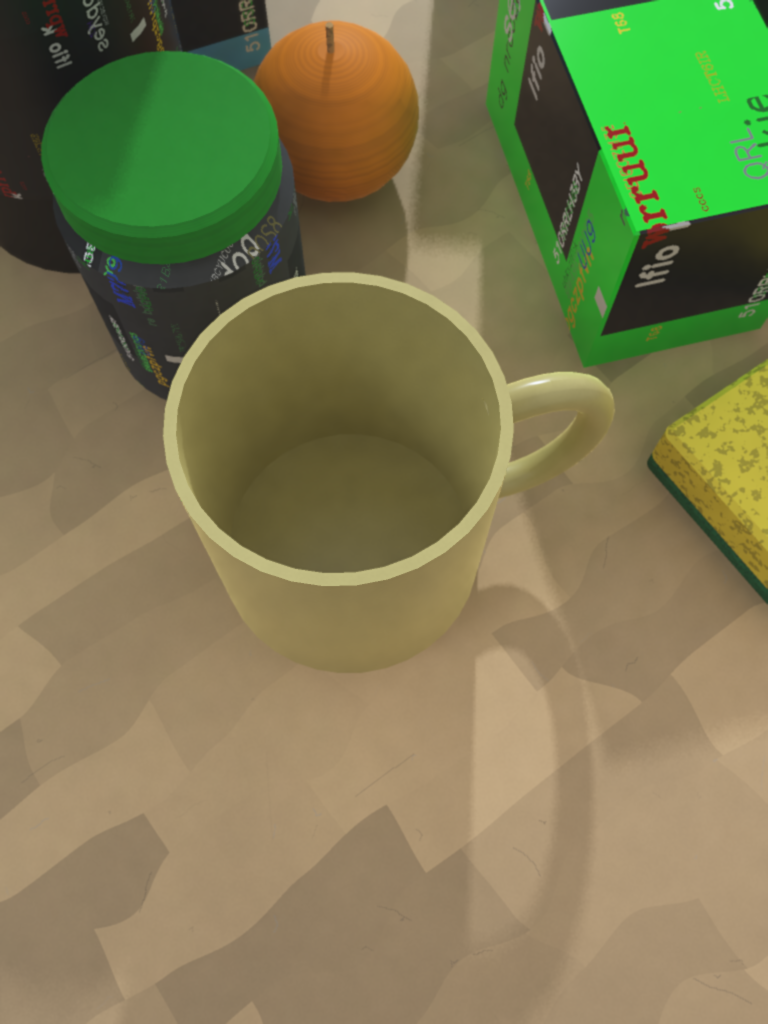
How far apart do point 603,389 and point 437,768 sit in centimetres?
12.0

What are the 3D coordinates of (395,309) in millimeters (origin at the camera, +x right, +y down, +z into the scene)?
(3, -52, 250)

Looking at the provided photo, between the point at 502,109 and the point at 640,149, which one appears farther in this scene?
the point at 502,109

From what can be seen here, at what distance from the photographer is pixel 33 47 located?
262 millimetres

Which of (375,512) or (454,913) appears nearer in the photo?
(454,913)

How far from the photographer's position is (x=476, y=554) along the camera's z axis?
0.254 meters

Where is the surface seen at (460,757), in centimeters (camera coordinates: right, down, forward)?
(2.3, 7.3, 28.9)

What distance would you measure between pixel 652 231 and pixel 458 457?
0.084 m

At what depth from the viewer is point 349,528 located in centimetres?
31.1

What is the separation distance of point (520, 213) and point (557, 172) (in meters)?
0.044

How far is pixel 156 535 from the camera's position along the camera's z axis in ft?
1.033

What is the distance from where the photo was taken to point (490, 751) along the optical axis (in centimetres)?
29.0

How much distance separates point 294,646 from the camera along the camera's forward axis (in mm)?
278

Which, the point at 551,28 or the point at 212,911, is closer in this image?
the point at 212,911

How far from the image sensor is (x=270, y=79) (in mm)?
323

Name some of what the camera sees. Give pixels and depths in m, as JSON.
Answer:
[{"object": "jar", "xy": [170, 200], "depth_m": 0.247}]

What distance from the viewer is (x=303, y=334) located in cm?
26.3

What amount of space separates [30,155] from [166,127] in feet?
0.212
